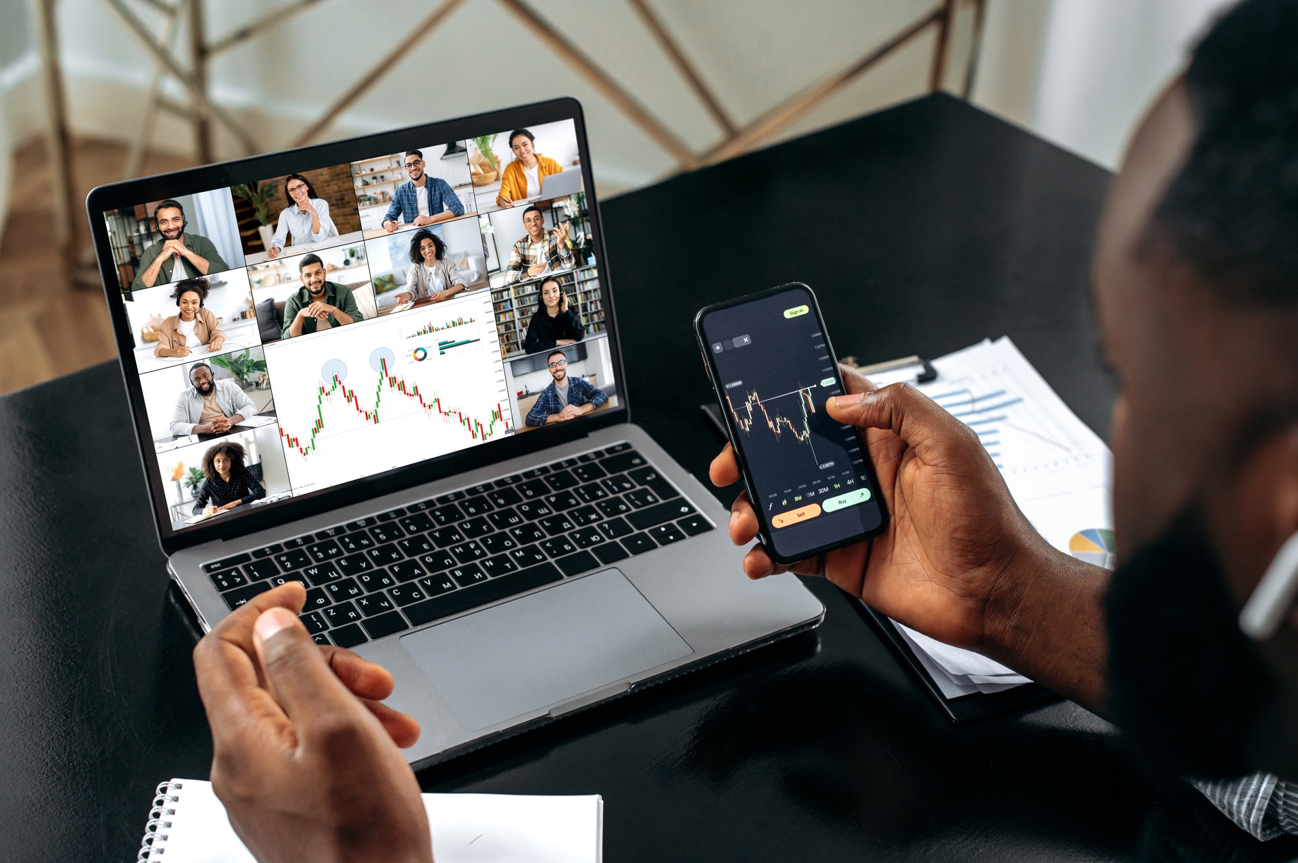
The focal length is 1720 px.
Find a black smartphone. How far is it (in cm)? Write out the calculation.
Location: (788, 422)
Edge pixels: (746, 297), (829, 549)
Apparent size = √((829 − 746)² + (549 − 297)²) = 265 px
True size ≈ 14.8 cm
Depth = focal length × true size ÷ apparent size = 1720 × 14.8 ÷ 265 = 96.1 cm
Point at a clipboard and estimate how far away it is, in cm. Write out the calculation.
Location: (881, 622)
Edge pixels: (843, 359), (977, 718)
Apparent size = √((977 − 843)² + (718 − 359)²) = 383 px
True size ≈ 20.2 cm
Depth = focal length × true size ÷ apparent size = 1720 × 20.2 ÷ 383 = 90.7 cm
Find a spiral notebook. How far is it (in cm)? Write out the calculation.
Location: (449, 826)
Edge pixels: (146, 826), (601, 830)
Apparent size = √((601 − 146)² + (830 − 826)²) = 455 px
True size ≈ 22.0 cm
Depth = focal length × true size ÷ apparent size = 1720 × 22.0 ÷ 455 = 83.2 cm
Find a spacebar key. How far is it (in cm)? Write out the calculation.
Location: (482, 593)
Edge pixels: (407, 617), (557, 570)
Apparent size = √((557 − 407)² + (617 − 570)²) = 157 px
True size ≈ 8.6 cm
Depth = focal length × true size ÷ apparent size = 1720 × 8.6 ÷ 157 = 94.2 cm
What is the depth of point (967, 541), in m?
0.931
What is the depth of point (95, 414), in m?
1.114
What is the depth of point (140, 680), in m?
0.920
